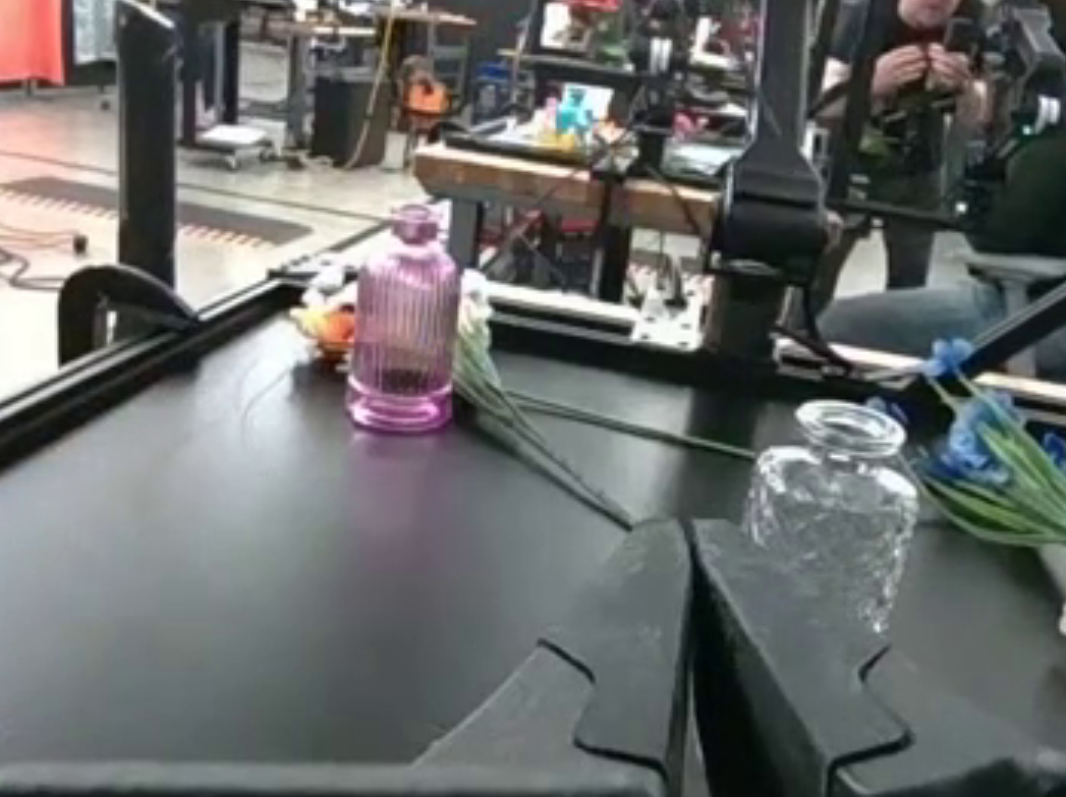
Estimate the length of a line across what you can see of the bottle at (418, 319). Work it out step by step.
Physical size ≈ 5.9 cm
Edge pixels: (356, 315), (456, 323)
Apparent size = √((456 − 356)² + (323 − 315)²) = 100 px
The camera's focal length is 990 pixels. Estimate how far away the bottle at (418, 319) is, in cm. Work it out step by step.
Depth = focal length × physical size ÷ apparent size = 990 × 5.9 ÷ 100 = 58.4 cm
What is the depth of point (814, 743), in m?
0.06
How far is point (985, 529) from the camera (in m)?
0.57
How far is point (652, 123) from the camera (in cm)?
184.1
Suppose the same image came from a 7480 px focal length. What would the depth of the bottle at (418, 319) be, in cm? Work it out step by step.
Depth = focal length × physical size ÷ apparent size = 7480 × 5.9 ÷ 100 = 441.3 cm
